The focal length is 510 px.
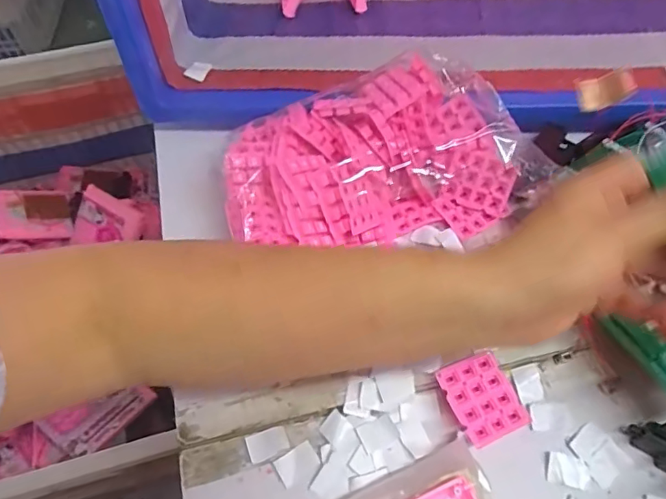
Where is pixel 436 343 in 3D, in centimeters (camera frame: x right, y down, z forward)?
(5.4, 5.0, 26.9)

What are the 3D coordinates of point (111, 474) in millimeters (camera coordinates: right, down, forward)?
(-300, 305, 703)

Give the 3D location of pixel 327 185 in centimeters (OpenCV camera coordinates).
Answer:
(-0.4, -5.4, 42.7)

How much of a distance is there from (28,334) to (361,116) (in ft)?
1.009

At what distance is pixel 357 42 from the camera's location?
0.571 meters

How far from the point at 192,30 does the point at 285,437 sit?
454 millimetres

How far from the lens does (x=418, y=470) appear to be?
1.136ft

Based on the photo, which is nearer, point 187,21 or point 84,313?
point 84,313

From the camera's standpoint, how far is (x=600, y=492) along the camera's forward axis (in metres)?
0.358

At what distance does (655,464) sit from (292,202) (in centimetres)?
33.4

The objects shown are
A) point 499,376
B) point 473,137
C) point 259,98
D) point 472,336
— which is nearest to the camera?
point 472,336

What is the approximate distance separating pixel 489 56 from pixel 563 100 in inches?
3.98

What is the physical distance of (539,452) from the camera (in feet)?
1.222

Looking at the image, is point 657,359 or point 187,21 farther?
point 187,21

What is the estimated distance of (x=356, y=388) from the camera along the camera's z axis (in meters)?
0.389

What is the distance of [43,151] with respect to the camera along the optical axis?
1.196m

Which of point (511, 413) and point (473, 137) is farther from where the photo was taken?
point (473, 137)

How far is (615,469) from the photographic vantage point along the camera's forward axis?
1.202 feet

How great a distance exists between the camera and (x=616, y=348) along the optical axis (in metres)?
0.410

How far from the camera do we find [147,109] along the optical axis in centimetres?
52.2

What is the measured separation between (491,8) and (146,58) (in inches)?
15.76

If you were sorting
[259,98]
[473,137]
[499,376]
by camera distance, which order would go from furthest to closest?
[259,98], [473,137], [499,376]

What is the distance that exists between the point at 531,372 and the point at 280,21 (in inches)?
18.76
